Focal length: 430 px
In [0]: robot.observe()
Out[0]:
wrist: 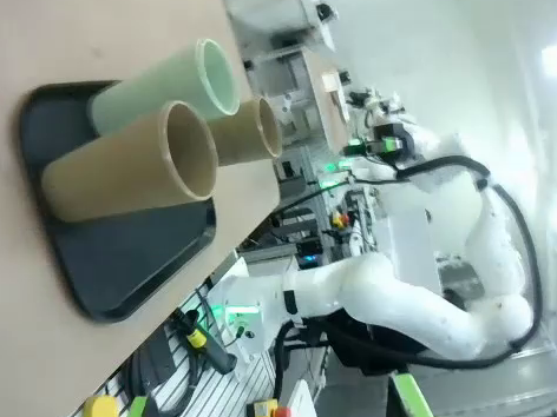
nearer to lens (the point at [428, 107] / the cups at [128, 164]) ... cups at [128, 164]
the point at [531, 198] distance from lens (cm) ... 406.1
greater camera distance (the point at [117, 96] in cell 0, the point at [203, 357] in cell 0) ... point at [203, 357] in cell 0
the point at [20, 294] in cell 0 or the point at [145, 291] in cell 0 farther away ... point at [145, 291] in cell 0
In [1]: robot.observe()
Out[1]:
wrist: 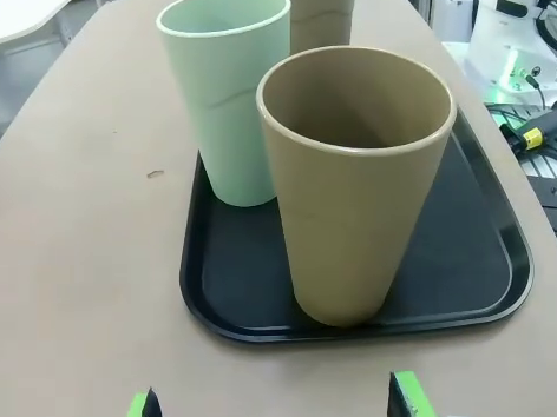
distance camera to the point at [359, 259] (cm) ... 20.5
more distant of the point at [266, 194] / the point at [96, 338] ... point at [266, 194]
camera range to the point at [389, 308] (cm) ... 27.9
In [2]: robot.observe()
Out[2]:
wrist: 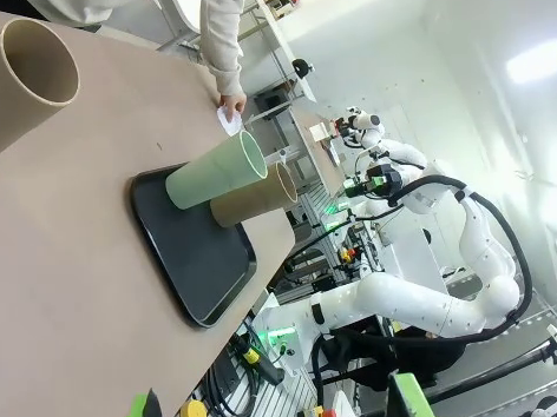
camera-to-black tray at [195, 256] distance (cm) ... 70.3
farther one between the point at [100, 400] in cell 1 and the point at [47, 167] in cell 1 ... point at [47, 167] in cell 1
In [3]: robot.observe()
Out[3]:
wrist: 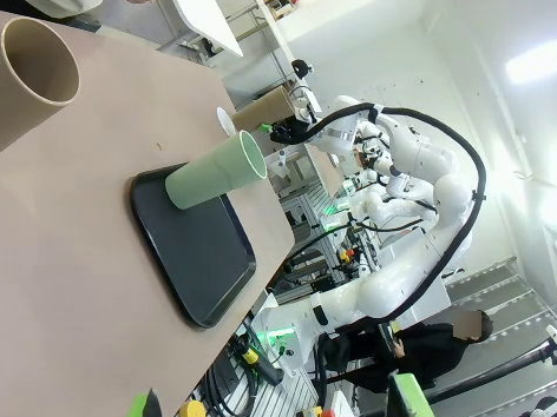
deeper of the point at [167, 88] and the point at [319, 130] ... point at [319, 130]
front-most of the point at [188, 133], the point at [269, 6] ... point at [188, 133]
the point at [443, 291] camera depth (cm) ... 247.7
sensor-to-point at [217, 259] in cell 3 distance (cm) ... 77.7
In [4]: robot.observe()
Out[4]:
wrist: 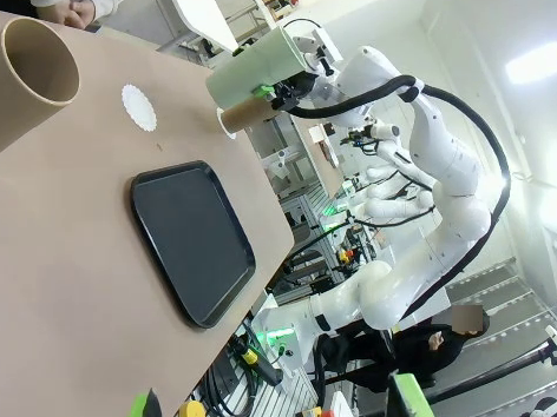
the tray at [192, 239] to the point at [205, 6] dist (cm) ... 122.8
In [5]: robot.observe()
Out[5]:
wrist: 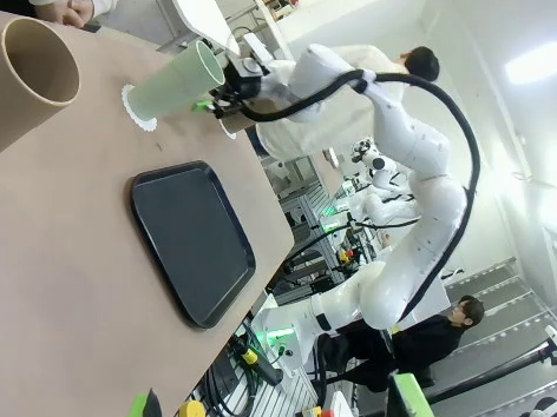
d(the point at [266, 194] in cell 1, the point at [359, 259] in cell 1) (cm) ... 15.1
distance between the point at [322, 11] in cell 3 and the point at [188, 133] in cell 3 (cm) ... 352.9
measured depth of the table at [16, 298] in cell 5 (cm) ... 35.0
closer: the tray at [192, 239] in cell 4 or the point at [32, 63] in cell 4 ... point at [32, 63] in cell 4
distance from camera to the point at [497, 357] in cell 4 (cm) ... 380.6
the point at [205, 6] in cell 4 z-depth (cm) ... 157.5
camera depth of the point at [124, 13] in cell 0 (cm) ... 56.4
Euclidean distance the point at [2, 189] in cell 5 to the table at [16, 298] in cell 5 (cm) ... 11.7
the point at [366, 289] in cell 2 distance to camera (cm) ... 108.0
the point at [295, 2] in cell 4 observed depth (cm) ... 444.2
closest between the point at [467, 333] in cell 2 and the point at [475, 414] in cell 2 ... point at [467, 333] in cell 2
